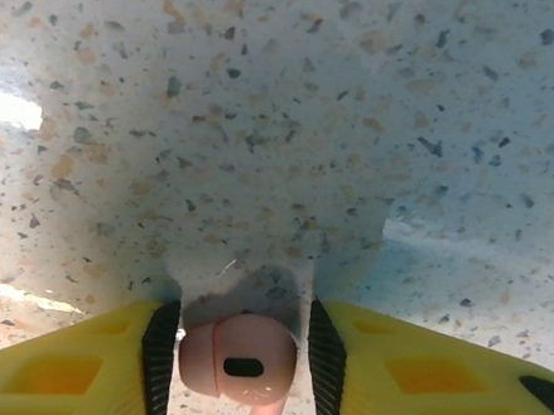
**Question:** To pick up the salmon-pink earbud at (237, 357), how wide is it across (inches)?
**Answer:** 0.8 in.

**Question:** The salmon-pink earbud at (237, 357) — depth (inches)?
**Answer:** 3.3 in.

